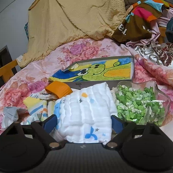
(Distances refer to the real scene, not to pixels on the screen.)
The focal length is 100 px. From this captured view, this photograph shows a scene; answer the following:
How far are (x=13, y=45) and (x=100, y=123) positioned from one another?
5.764 feet

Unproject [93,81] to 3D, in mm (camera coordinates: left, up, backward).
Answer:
(-21, 17, -310)

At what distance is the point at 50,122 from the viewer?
0.111 m

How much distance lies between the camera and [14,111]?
216mm

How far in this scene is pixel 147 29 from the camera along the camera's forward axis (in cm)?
43.6

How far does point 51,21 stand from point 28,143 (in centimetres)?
114.3

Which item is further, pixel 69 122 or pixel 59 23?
pixel 59 23

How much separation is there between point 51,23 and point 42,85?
79.0 centimetres

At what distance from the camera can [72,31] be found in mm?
813

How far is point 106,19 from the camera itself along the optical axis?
31.05 inches

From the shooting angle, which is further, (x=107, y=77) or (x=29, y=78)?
(x=29, y=78)

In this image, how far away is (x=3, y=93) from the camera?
0.345 m

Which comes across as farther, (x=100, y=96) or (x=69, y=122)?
(x=100, y=96)

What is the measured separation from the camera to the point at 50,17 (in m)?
0.843

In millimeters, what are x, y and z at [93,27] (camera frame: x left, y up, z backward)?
(-64, 532, -772)

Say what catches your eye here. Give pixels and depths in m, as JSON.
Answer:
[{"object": "bed", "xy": [29, 82], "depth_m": 0.468}, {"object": "white quilted cloth", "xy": [86, 110], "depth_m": 0.146}]

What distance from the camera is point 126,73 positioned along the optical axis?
0.363 m
